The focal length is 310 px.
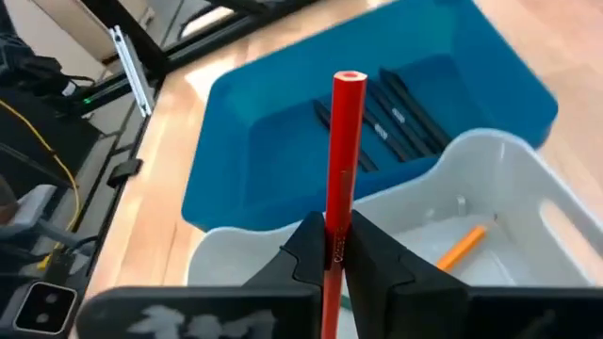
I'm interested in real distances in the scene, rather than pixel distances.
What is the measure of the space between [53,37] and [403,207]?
3632mm

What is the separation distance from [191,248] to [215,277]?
0.399 ft

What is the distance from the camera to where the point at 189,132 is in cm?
42.2

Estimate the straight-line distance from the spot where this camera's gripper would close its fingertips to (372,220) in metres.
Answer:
0.102

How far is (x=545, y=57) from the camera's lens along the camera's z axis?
0.837ft

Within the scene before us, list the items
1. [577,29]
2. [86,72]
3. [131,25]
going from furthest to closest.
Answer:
[86,72], [131,25], [577,29]

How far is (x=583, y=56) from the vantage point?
24.0cm

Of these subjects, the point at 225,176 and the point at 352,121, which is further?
the point at 225,176

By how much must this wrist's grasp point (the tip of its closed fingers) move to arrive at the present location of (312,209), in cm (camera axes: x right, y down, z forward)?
(-0.4, 0.7, 9.1)

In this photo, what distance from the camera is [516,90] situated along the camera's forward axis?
0.658ft

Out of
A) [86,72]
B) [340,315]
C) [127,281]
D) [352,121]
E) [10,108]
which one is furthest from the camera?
[86,72]

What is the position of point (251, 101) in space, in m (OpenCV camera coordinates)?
(-0.059, -0.079, 0.346)

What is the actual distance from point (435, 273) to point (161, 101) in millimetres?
545

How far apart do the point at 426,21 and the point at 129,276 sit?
39.2 centimetres

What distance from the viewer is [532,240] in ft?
0.536

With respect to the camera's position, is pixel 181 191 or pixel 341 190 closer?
pixel 341 190

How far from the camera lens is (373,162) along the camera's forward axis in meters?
0.265

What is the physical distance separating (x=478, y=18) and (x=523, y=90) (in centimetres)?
7.9

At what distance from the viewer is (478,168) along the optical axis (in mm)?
166

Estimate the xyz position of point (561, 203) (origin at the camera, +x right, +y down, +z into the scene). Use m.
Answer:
(0.112, 0.014, 0.130)

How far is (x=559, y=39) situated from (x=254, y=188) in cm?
30.2

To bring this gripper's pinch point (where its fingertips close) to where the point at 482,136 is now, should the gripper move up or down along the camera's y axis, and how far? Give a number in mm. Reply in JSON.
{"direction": "up", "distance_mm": 36}

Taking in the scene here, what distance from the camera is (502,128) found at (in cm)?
23.1

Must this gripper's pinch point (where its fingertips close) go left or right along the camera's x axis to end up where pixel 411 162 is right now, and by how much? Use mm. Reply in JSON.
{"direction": "right", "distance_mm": 52}

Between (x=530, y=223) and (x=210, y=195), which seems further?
(x=210, y=195)

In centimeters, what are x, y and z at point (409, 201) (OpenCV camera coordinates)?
(6.7, 2.0, 19.1)

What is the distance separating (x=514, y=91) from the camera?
0.203 metres
